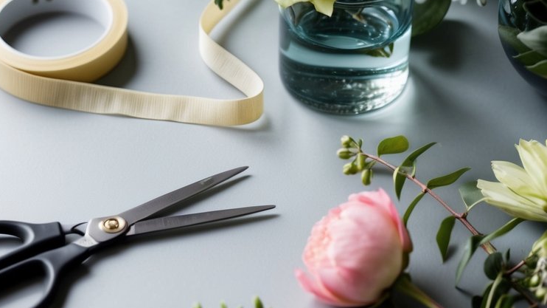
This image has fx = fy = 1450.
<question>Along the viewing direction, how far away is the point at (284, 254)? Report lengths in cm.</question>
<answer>approximately 77.7 cm</answer>
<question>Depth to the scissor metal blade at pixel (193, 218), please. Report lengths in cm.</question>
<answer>approximately 78.6 cm</answer>
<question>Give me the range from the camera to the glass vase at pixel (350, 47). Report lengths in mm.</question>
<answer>approximately 831 mm</answer>
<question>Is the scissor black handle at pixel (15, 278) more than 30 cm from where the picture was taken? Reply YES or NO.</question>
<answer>YES</answer>
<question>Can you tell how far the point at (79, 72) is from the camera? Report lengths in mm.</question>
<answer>approximately 868 mm</answer>
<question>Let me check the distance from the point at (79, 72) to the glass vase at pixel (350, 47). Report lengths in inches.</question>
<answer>approximately 6.5 in</answer>
